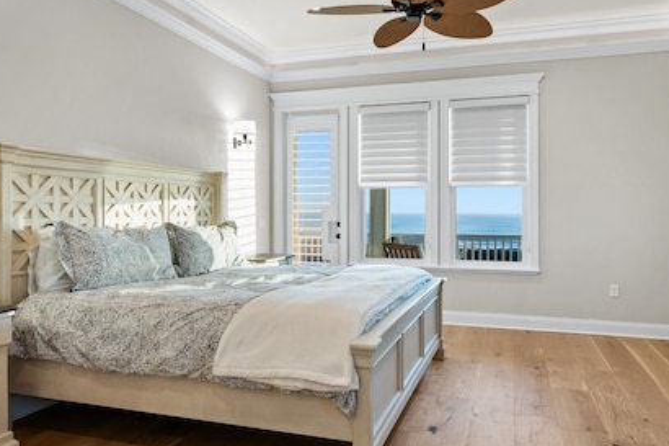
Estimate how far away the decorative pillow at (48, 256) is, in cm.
277.8
